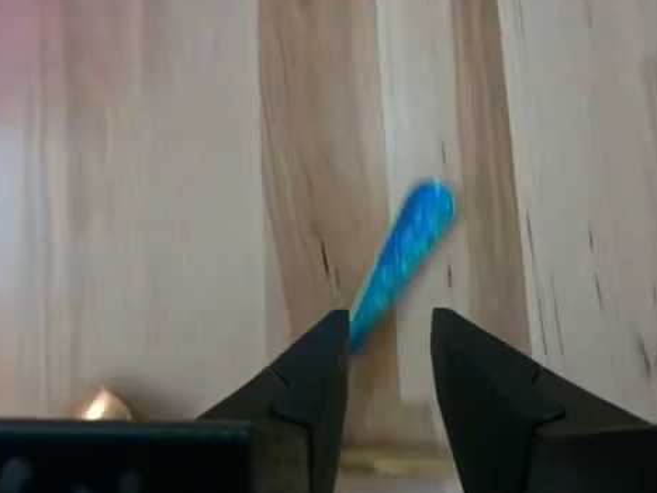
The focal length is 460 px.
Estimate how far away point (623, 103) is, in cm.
15.7
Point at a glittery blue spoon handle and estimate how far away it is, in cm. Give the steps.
Position in the image: (425, 217)
Endpoints: (358, 351), (442, 183)
Size in pixels = sqrt((442 - 358)^2 + (351 - 183)^2) = 188 px
Real size: about 6.3 cm
Distance = focal length * real size / size in pixels = 460 * 6.3 / 188 = 15.4 cm
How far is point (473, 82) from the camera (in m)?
0.161
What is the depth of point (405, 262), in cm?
15.3
